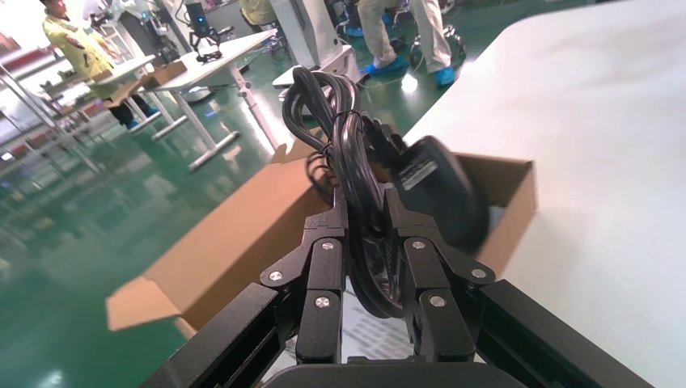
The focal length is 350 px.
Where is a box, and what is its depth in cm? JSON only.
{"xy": [175, 69], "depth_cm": 180.4}
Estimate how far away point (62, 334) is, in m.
1.72
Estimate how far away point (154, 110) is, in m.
4.50
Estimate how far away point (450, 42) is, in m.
2.43
